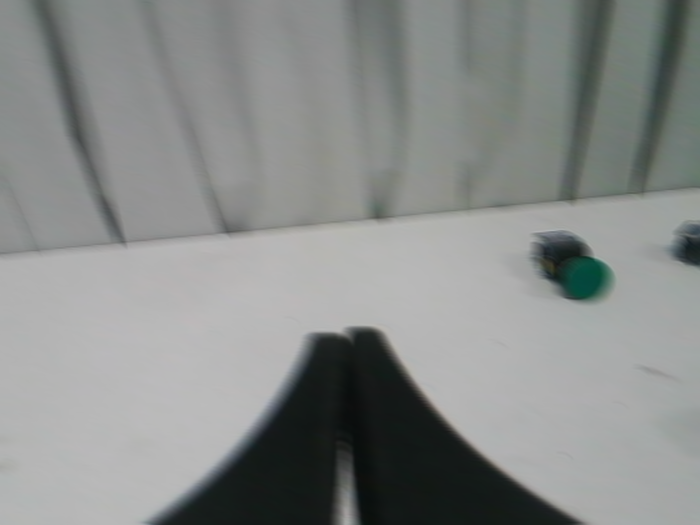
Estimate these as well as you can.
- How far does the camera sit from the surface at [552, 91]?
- 618 millimetres, roughly.
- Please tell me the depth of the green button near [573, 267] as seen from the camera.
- About 513 millimetres.
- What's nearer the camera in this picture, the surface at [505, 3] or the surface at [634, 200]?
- The surface at [505, 3].
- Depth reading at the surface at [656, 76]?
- The depth is 630 millimetres.
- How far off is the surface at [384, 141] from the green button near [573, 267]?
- About 239 millimetres.
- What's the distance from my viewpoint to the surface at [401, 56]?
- 585 millimetres from the camera.
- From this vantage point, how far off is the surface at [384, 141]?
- Close to 644 millimetres.
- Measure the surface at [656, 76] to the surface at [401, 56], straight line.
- Best guess: 275 millimetres.
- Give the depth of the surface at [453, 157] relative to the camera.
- Maybe 654 millimetres.
